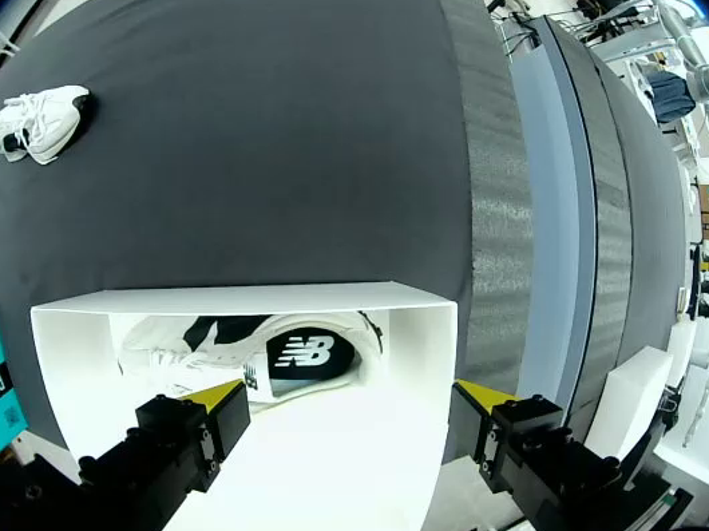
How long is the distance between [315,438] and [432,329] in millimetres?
229

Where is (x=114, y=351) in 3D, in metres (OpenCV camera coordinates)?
(-0.313, 0.107, 0.256)

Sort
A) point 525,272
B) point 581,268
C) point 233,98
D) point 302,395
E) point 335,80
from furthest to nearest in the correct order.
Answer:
point 581,268, point 525,272, point 335,80, point 233,98, point 302,395

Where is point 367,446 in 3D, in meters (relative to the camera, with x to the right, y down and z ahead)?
(0.018, 0.250, 0.336)

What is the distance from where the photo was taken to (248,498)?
28.0 centimetres

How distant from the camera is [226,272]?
29.2cm

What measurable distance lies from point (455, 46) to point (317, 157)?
0.317 metres

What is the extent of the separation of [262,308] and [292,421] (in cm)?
21.2

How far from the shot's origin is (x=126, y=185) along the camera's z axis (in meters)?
0.256

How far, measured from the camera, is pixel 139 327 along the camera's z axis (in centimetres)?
23.6

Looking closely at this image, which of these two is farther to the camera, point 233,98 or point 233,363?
point 233,98

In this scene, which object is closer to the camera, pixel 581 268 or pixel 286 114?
pixel 286 114

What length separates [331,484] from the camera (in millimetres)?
323

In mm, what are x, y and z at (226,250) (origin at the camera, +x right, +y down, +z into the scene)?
(-141, -17, 291)

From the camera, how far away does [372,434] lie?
336mm

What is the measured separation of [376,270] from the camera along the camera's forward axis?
12.89 inches

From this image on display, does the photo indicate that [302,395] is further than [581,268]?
No

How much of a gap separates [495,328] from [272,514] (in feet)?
1.365

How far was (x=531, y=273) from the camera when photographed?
38.5 centimetres

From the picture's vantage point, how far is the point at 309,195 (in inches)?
12.11

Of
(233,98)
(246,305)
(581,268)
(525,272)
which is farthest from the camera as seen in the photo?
(581,268)

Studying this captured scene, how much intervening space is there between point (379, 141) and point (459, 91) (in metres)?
0.167

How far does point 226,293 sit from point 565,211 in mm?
660
